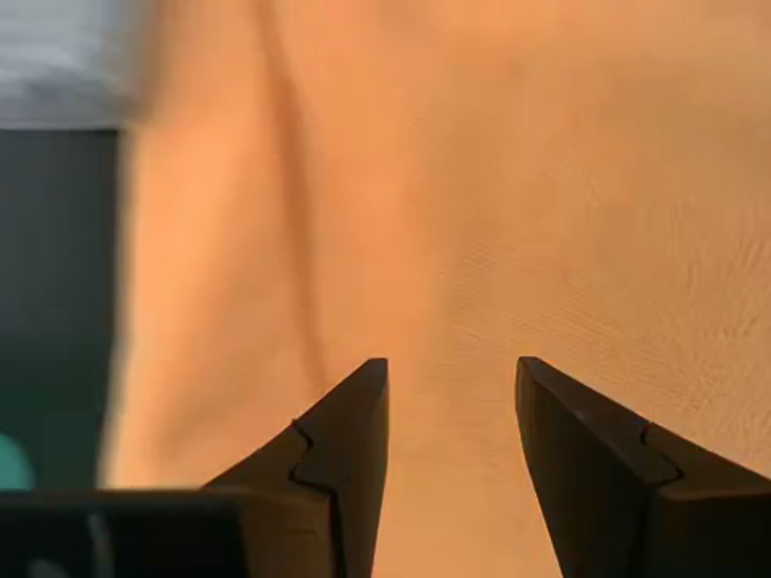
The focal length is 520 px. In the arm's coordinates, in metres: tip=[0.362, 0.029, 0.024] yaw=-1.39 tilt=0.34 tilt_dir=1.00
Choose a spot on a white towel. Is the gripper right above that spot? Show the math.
White towel: at (2, 63)
Where the gripper would land: (474, 352)
Gap right in the image ≈ -0.147 m
Gap up in the image ≈ 0.085 m
Image right, in the arm's axes = (cos(yaw), sin(yaw)) = (cos(-1.39), sin(-1.39)) = (0.180, -0.984)
Image up, in the arm's axes = (-sin(yaw), cos(yaw)) = (0.984, 0.180)
Move = gap right × image right + gap up × image up = -0.147 × (0.180, -0.984) + 0.085 × (0.984, 0.180) = (0.057, 0.160) m
Target = tip + move = (0.362, 0.029) + (0.057, 0.160) = (0.419, 0.189) m
Distance to move = √(0.057² + 0.160²) = 0.170 m
Lined up (within 0.02 m)? 0.170 ≥ 0.02, so no
